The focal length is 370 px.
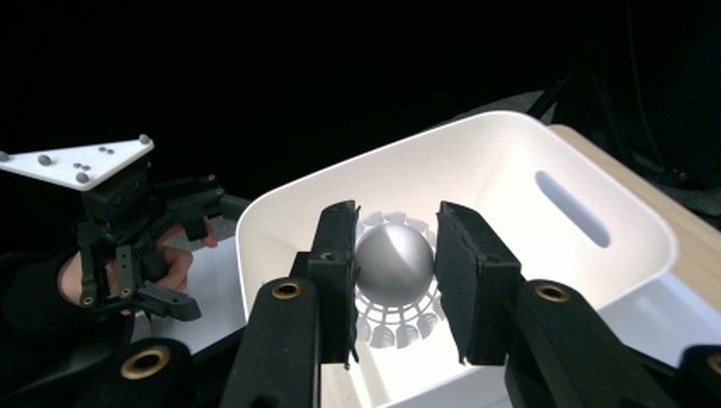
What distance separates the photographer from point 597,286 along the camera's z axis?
290mm

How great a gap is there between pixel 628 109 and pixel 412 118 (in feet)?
2.372

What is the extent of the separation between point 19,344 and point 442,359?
356 millimetres

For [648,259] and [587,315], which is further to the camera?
[648,259]

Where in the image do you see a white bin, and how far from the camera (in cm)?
(596, 281), 29.2 cm

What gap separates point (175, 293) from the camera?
0.828ft

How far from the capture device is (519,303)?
6.9 cm

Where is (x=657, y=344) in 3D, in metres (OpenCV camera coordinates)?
(0.254, 0.120, 0.313)

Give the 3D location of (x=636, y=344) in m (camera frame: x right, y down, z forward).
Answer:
(0.239, 0.121, 0.316)

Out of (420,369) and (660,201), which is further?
(660,201)

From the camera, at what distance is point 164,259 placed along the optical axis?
0.351 meters

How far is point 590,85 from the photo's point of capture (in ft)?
4.167

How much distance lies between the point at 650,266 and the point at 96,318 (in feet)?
1.197

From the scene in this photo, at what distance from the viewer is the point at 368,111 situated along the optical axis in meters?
1.157

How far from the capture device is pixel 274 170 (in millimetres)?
1142

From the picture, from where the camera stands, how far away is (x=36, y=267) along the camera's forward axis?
299 millimetres

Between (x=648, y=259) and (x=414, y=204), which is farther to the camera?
(x=414, y=204)

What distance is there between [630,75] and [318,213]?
4.278ft

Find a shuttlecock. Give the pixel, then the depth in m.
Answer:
[391,264], 0.095 m
